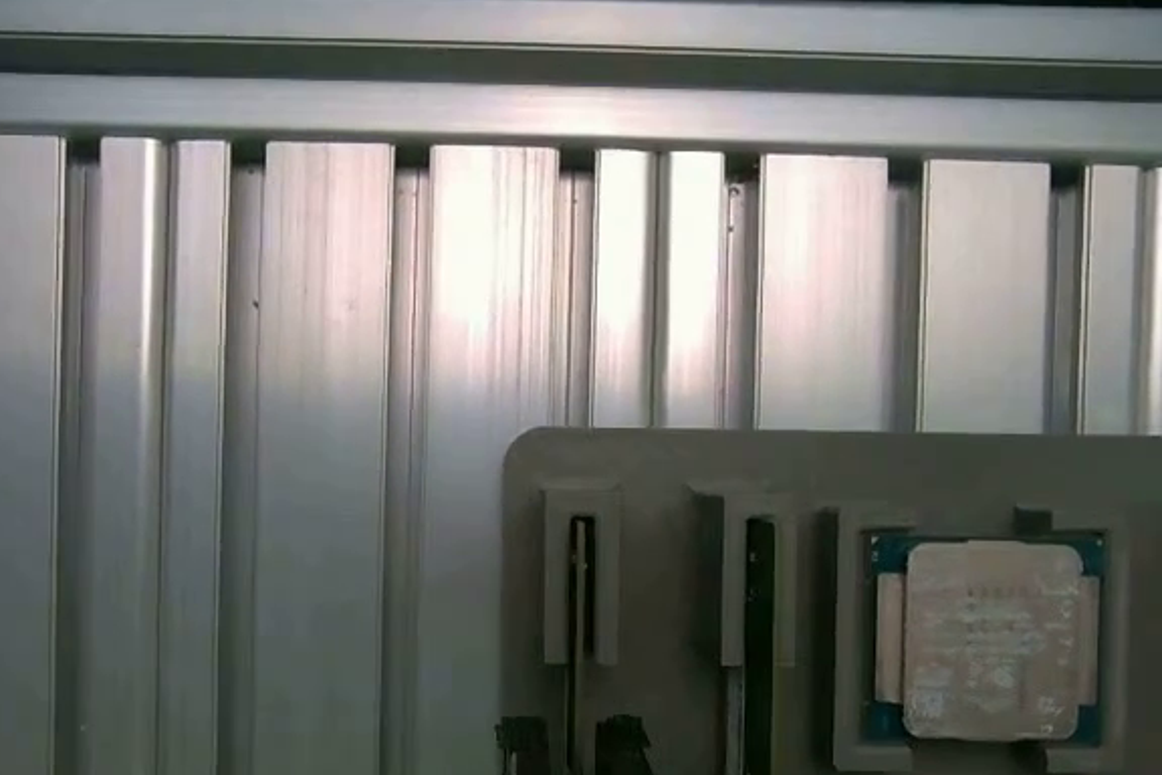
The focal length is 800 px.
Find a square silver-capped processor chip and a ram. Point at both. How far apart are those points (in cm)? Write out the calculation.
Square silver-capped processor chip: at (991, 642), depth ≈ 17.0 cm
Ram: at (577, 598), depth ≈ 15.8 cm
Offset in the image plane ≈ 9.1 cm
Depth offset = 17.0 − 15.8 = 1.2 cm
Distance = √(offset in the image plane² + depth offset²) = √(9.1² + 1.2²) = 9.2 cm
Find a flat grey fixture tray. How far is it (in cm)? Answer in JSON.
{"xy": [678, 465], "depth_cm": 18.5}
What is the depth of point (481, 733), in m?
0.189
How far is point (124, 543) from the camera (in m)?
0.192
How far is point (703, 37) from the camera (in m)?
0.190
